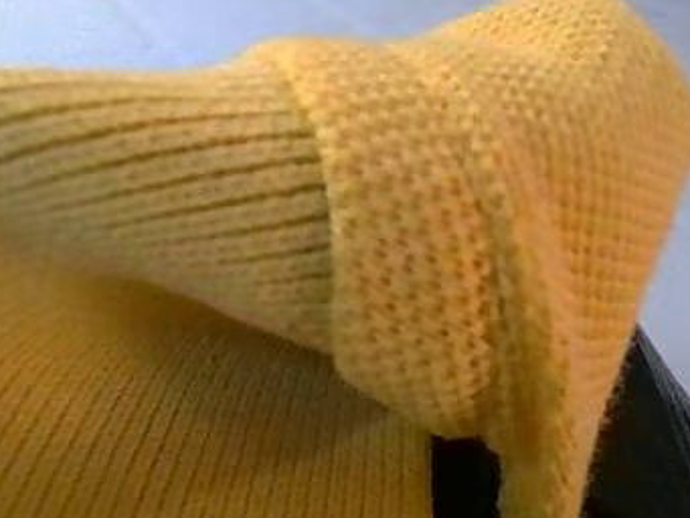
**i need the depth for the spot at <33, 442>**
0.070 m or so.

**i need the depth for the spot at <150, 342>**
0.075 m or so.

**i need the depth for the spot at <688, 434>**
0.063 m or so.

**i need the depth for the spot at <634, 29>**
0.066 m or so.

**i need the depth for the spot at <71, 349>**
0.073 m or so.

**i need the depth for the spot at <581, 7>**
0.066 m or so.

**How far is it from the spot at <71, 349> over to the spot at <33, 442>?**
Around 0.008 m.

**Estimate depth: the spot at <177, 367>.**
That's 0.075 m.

